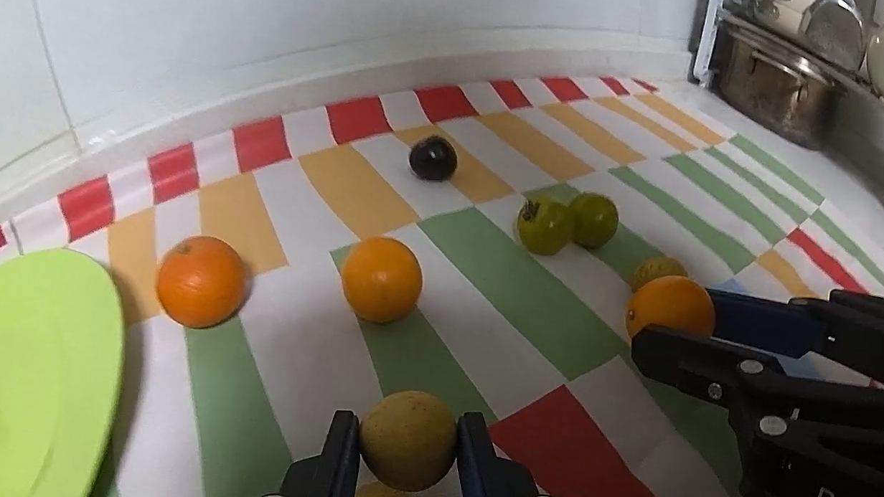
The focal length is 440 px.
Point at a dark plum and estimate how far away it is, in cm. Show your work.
Location: (433, 160)
Edge pixels: (408, 158), (458, 158)
Span in pixels = 458 − 408 = 50 px
Actual span ≈ 2.9 cm
Depth = focal length × actual span / span in pixels = 440 × 2.9 / 50 = 25.5 cm
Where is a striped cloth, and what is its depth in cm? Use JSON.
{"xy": [241, 386], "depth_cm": 16.1}
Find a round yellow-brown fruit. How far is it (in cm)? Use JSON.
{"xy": [407, 457], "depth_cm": 10.8}
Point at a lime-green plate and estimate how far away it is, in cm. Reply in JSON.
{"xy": [40, 400], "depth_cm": 14.5}
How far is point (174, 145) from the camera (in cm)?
26.1
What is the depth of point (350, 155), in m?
0.280
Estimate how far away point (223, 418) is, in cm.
15.1
